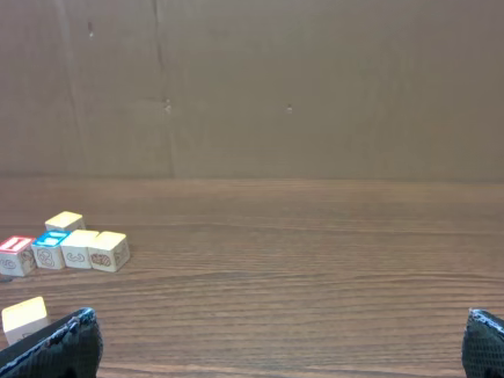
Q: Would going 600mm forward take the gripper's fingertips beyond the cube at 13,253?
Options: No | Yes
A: Yes
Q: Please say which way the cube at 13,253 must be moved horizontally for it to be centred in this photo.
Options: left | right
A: right
